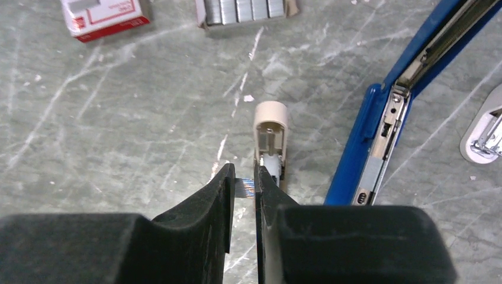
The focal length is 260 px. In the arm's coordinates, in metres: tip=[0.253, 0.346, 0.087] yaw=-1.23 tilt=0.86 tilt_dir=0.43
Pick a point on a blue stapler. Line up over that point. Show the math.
Blue stapler: at (459, 18)
Spot straight below the gripper: (256, 163)
Gap right in the picture: about 0.118 m
Gap up in the picture: about 0.088 m
Picture right, in the arm's axes = (cos(yaw), sin(yaw)) = (cos(-1.23), sin(-1.23)) = (0.334, -0.942)
Picture up, in the arm's axes = (-sin(yaw), cos(yaw)) = (0.942, 0.334)
Move = gap right * picture right + gap up * picture up = 0.118 * (0.334, -0.942) + 0.088 * (0.942, 0.334) = (0.122, -0.082) m
Target = tip + move = (0.253, 0.346) + (0.122, -0.082) = (0.375, 0.264) m
Length of the move = sqrt(0.122^2 + (-0.082)^2) = 0.147 m
Lined up before the move (within 0.02 m)? 0.147 >= 0.02, so no
